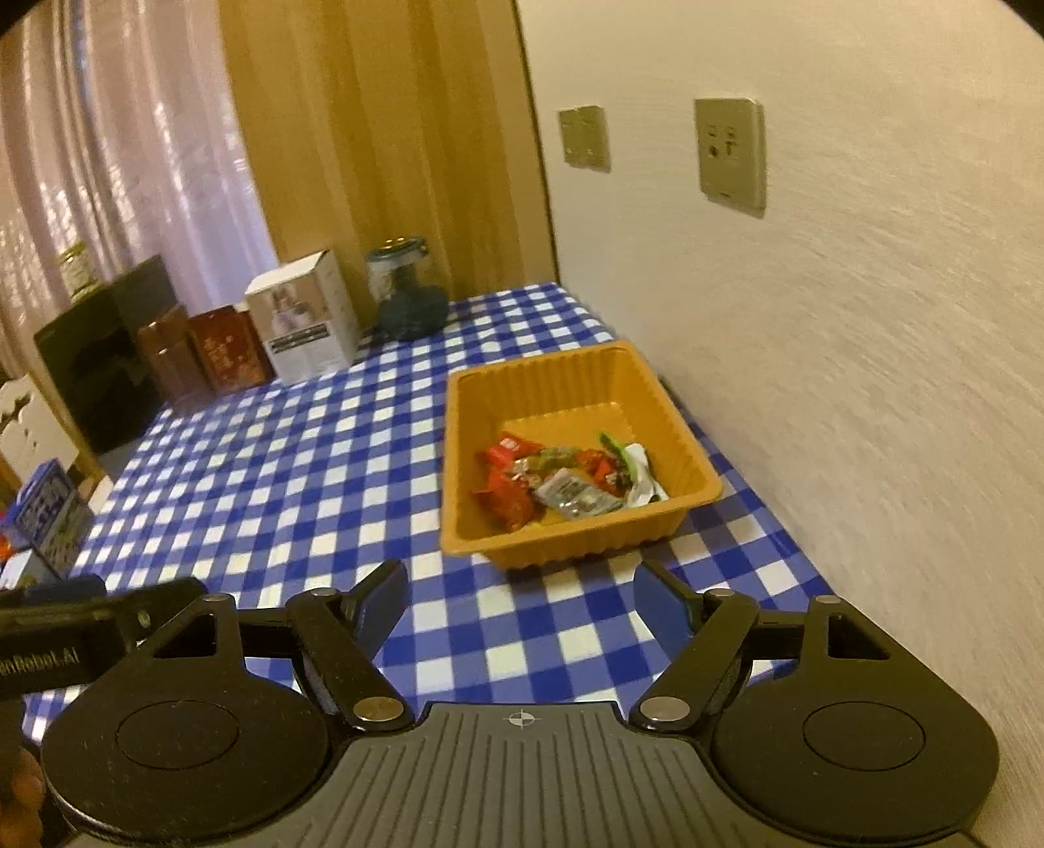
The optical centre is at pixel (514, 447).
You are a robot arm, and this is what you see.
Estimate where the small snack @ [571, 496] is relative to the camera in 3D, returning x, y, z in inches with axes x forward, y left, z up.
16.4, -1.7, -1.5

